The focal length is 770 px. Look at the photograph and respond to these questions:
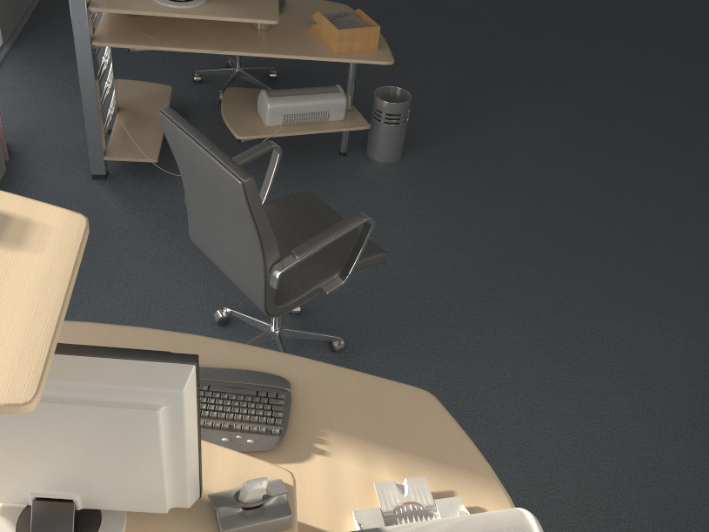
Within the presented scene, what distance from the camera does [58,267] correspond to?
115 centimetres

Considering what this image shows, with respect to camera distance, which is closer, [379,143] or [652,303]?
[652,303]

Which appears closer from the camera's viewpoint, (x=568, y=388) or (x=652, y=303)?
(x=568, y=388)

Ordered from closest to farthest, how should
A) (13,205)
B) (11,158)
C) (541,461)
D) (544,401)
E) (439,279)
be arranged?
1. (13,205)
2. (541,461)
3. (544,401)
4. (439,279)
5. (11,158)

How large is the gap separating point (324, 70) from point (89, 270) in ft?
8.21

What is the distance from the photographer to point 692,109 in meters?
5.42

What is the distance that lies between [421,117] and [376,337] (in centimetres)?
206

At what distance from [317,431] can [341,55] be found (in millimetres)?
2277

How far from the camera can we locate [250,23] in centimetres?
387

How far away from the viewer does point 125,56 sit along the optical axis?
16.8 ft

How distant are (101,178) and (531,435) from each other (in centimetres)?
247

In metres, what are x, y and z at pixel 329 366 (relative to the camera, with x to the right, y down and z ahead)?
(-0.07, 0.27, 2.08)

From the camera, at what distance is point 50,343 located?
1026 millimetres

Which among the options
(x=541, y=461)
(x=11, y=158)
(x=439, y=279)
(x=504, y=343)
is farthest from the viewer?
(x=11, y=158)

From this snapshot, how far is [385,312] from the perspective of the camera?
3391 mm

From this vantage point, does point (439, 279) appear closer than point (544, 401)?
No

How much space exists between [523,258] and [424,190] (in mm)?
707

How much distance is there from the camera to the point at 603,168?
462 cm

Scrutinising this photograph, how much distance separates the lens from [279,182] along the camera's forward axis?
4117 millimetres

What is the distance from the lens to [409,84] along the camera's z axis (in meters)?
5.24

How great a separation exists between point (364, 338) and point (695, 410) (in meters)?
1.38

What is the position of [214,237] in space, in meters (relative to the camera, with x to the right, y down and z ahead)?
(-0.48, -0.10, 2.65)

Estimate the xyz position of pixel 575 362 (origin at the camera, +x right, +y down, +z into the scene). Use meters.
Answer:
(0.94, 0.41, 3.27)
